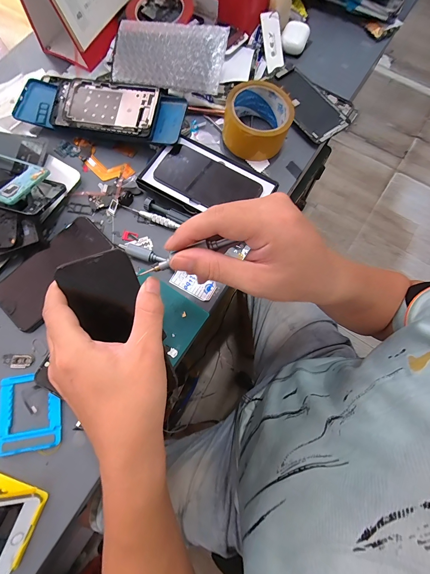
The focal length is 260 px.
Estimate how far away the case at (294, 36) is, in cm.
45.9
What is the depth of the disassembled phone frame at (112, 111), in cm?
39.0
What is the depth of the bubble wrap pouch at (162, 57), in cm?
40.0
